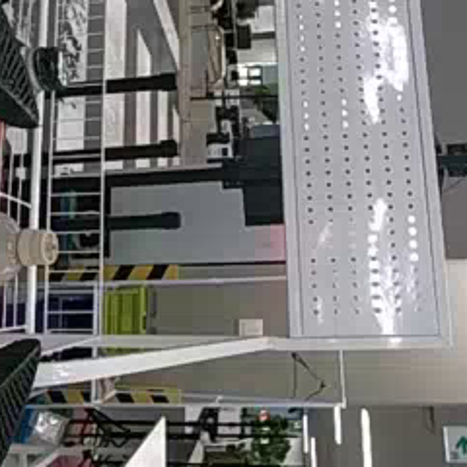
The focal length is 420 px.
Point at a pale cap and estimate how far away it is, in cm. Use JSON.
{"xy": [37, 250], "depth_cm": 34.2}
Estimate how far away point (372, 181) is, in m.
0.533
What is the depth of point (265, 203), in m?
1.537
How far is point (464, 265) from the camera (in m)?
2.029
